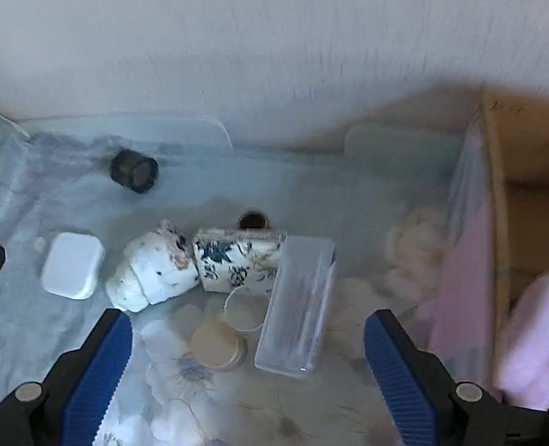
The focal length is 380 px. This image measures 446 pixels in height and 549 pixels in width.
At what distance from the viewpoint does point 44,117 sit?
1.091 feet

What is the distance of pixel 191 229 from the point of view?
0.959 ft

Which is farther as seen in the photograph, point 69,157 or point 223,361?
point 69,157

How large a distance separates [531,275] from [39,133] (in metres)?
0.50

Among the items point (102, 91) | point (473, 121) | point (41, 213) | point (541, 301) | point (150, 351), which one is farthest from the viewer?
point (41, 213)

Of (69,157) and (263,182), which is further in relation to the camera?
(69,157)

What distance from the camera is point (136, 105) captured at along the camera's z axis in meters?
0.30

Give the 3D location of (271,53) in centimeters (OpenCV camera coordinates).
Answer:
(-0.1, -11.1, 22.7)

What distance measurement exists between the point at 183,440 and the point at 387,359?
192 mm

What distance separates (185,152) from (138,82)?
3.17 inches

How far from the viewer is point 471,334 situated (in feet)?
0.52

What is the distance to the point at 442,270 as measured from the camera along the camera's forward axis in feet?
0.81

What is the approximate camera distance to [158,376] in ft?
0.80

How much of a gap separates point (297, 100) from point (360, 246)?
11.5cm

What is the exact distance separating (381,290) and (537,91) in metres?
0.18

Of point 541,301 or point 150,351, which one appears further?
point 150,351

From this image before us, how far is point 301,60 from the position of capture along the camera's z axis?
0.746ft

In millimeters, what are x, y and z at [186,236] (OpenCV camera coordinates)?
(-69, 11, 291)

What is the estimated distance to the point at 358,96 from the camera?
245 millimetres

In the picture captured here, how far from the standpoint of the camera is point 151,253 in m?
0.25

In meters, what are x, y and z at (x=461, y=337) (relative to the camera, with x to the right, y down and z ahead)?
(0.100, 0.060, 0.174)

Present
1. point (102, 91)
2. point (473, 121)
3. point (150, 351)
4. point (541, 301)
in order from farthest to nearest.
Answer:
point (102, 91) → point (150, 351) → point (473, 121) → point (541, 301)

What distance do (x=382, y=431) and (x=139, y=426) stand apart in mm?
168
